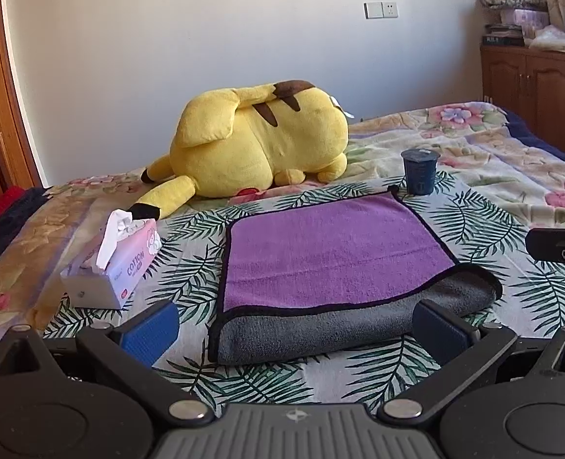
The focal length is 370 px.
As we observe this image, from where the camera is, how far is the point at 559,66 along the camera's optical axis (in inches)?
41.92

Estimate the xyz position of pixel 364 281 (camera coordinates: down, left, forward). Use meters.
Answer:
(0.059, -0.092, 0.401)

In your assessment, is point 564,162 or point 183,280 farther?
point 564,162

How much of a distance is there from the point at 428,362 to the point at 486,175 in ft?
1.722

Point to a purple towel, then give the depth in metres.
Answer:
[333, 251], 0.467 metres

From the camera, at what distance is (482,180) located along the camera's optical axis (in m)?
0.640

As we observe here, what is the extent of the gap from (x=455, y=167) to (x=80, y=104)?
170.3 cm

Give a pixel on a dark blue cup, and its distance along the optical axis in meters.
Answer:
(419, 170), 0.562 meters

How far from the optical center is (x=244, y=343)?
1.027 feet

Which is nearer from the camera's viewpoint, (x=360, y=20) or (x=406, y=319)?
(x=406, y=319)

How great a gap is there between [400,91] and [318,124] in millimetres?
1215

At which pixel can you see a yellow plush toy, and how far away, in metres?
(260, 140), 0.725 metres

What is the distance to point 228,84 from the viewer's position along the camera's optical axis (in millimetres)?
1615

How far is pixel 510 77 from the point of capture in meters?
1.426

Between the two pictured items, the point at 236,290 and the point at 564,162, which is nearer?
the point at 236,290

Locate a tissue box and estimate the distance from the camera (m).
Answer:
(114, 266), 0.415 m

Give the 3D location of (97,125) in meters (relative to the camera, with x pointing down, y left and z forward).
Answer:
(-0.520, 0.944, 1.619)

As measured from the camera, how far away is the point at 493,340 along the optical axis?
82 millimetres

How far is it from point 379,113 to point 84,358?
6.091 feet

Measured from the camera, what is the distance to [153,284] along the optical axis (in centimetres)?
46.2

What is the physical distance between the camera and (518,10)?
124.6cm
